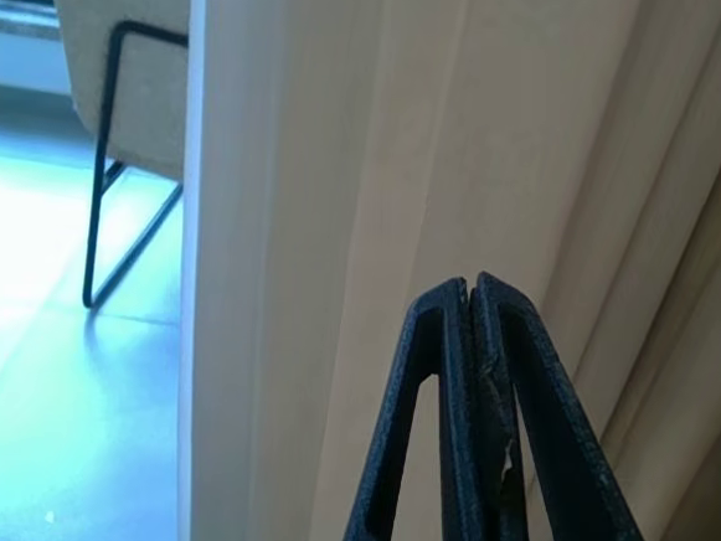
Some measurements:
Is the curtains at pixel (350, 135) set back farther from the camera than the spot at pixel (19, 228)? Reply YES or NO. NO
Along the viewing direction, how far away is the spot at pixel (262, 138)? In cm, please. 43.9 cm
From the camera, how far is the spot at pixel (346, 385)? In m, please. 0.502 m
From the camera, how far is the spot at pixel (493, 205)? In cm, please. 42.1 cm
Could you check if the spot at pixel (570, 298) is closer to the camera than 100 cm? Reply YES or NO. YES
